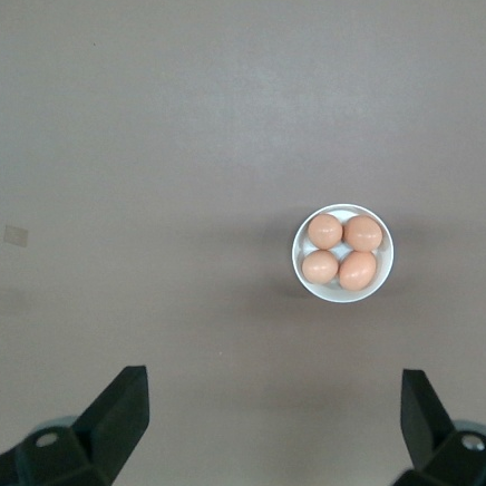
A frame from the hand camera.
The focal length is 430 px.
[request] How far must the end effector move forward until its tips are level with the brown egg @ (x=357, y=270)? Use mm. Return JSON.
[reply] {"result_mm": 343}
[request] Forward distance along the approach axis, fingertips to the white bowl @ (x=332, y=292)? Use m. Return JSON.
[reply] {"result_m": 0.357}
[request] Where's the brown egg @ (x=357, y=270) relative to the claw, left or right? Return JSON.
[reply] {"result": "right"}
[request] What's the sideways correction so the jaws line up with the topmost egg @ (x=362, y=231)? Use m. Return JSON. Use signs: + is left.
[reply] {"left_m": -0.079}
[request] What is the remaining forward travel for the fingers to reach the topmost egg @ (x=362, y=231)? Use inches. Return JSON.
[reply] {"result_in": 13.5}
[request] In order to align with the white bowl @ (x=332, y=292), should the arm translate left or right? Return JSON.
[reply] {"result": "right"}
